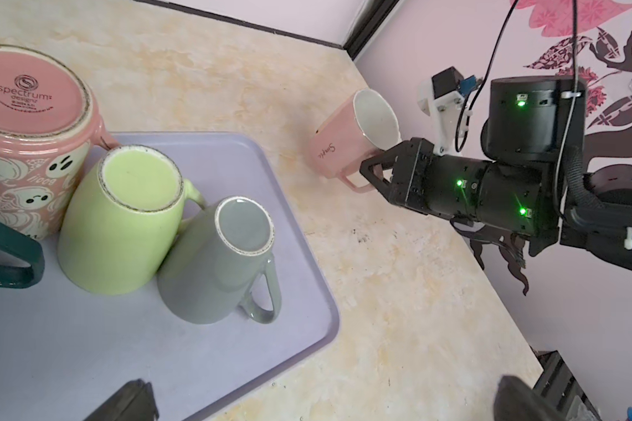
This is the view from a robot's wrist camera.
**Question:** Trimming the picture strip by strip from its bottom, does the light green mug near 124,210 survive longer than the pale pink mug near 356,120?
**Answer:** no

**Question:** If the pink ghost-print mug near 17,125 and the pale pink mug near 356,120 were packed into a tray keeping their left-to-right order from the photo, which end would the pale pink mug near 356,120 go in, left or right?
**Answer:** right

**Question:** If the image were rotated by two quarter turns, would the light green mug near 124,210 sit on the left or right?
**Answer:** right

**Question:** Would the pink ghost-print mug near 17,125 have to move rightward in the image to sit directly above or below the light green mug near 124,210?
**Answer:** yes

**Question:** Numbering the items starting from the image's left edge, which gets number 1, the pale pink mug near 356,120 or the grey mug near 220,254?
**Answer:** the grey mug

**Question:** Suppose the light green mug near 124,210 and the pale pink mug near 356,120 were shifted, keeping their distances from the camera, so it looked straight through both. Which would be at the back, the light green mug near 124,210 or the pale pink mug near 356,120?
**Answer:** the pale pink mug

